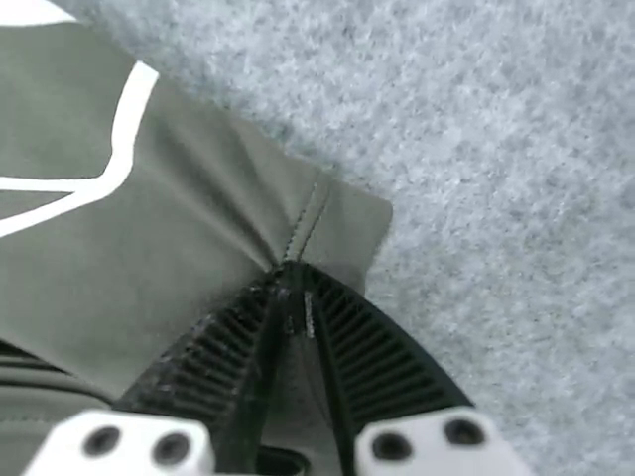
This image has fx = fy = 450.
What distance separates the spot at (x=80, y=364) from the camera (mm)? 130 mm
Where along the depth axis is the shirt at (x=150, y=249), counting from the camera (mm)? 122 mm
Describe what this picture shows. A gripper with black ribbed fingers is at a seam of a dark grey-green piece of cloth with white lines on it, lying on a speckled grey surface.
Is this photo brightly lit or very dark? Brightly lit
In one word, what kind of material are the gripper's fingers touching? Fabric
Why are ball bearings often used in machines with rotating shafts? They reduce friction so the shaft can turn smoothly while supporting its load.
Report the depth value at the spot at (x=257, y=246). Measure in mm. 123 mm
